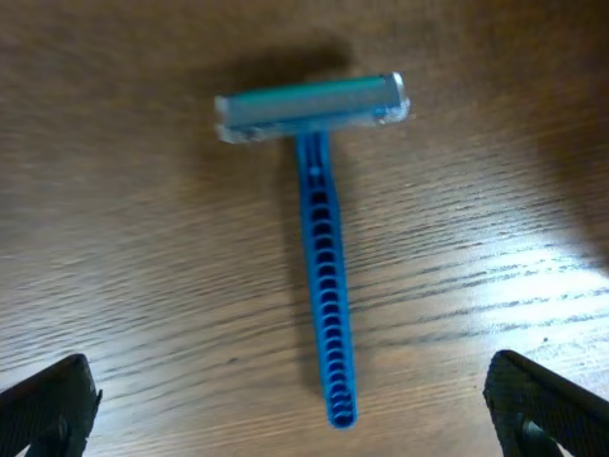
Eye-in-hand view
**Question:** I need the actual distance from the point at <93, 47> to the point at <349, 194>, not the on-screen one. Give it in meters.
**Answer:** About 0.079m.

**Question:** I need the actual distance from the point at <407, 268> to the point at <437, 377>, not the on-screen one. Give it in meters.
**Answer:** About 0.048m.

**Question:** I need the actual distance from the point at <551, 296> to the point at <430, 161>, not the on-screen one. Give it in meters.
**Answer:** About 0.067m.

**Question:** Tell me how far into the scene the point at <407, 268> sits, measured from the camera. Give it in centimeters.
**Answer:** About 13.3cm.

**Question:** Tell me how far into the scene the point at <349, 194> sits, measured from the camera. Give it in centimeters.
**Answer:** About 12.3cm.

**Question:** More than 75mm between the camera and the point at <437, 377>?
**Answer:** Yes.

